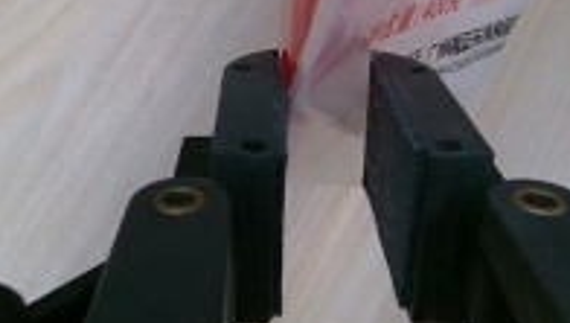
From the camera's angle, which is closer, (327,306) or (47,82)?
(327,306)

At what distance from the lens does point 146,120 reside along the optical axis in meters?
0.208

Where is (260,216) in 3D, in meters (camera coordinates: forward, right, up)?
(0.083, -0.003, -0.007)

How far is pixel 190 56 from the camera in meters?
0.217

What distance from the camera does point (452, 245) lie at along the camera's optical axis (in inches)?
3.41

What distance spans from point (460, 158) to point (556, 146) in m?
0.147

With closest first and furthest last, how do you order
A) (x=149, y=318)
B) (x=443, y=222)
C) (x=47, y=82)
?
(x=149, y=318), (x=443, y=222), (x=47, y=82)

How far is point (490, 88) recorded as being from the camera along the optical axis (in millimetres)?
217

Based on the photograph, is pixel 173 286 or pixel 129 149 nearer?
pixel 173 286

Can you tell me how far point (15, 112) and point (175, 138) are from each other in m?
0.054

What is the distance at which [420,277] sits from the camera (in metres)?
0.089

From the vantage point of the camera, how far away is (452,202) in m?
0.083

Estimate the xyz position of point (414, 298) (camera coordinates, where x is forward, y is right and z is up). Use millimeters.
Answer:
(91, 18, -19)

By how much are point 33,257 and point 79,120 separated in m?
0.046

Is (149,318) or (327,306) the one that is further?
(327,306)

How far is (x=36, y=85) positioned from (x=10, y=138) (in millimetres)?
20

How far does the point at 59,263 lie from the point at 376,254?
0.095m

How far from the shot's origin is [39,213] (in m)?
0.197

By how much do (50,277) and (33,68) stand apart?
7.2 centimetres

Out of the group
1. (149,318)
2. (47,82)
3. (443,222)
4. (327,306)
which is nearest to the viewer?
(149,318)

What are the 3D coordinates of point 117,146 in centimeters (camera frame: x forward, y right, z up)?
(20.5, -5.4, 0.5)

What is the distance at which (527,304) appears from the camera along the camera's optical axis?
0.219 feet

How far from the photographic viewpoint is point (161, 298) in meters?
0.062
